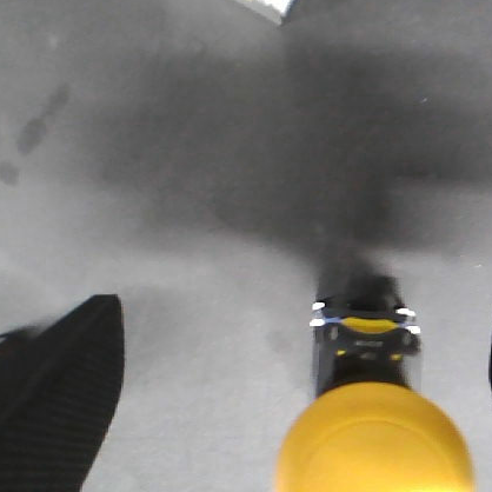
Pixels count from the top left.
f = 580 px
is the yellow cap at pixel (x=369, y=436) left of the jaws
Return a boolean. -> False
